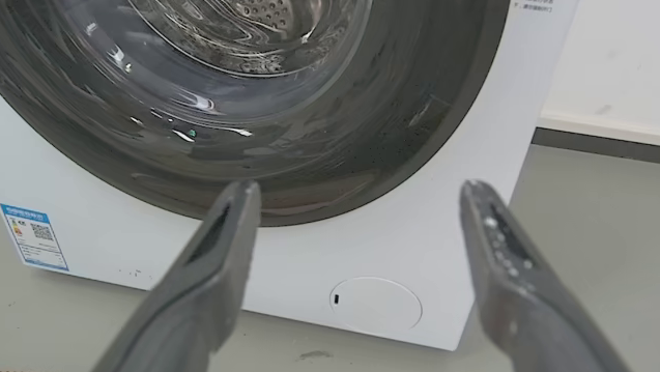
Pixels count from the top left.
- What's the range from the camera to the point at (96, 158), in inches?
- 20.6 in
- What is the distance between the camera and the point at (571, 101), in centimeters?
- 103.5 cm
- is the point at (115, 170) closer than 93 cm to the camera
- yes
